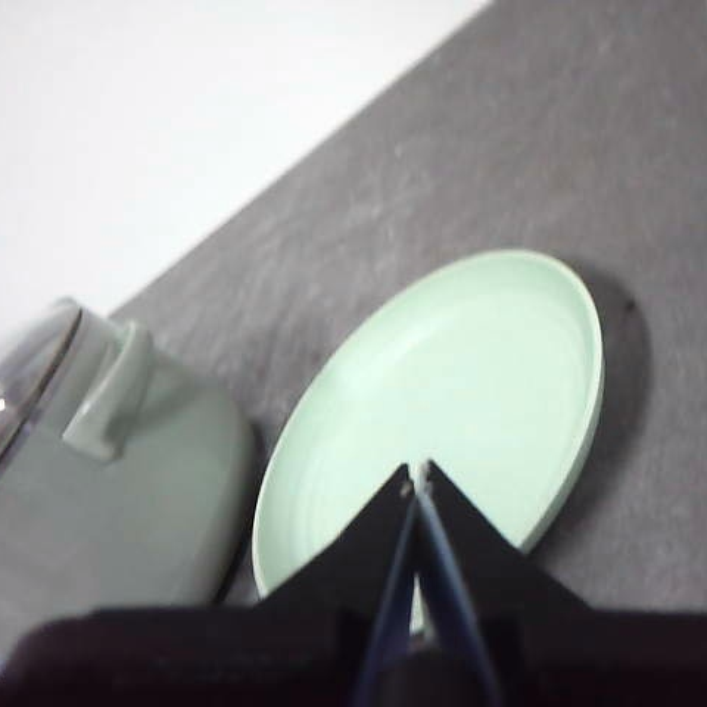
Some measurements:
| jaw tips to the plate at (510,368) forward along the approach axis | 17 cm |
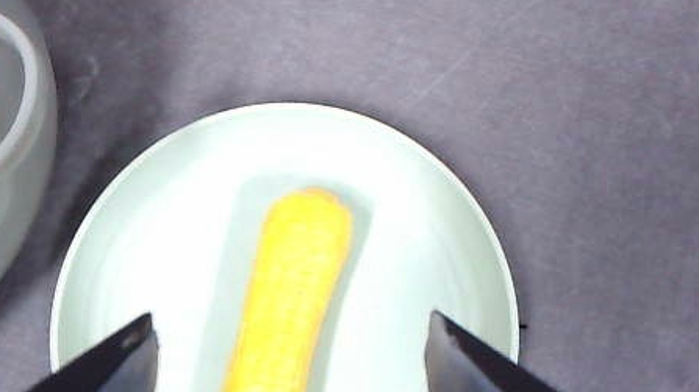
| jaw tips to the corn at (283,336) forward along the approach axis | 13 cm |
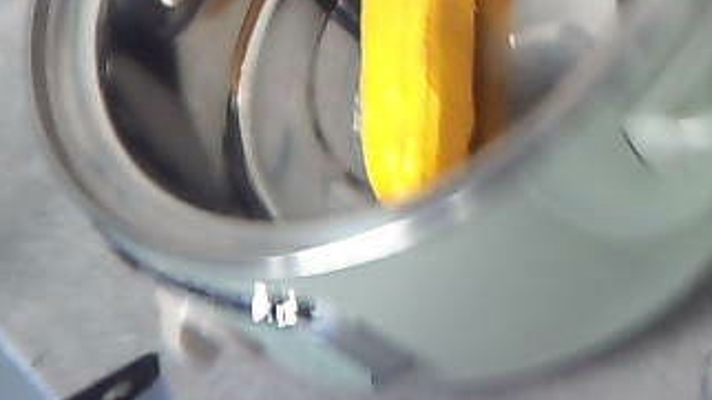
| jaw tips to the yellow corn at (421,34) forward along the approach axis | 21 cm |
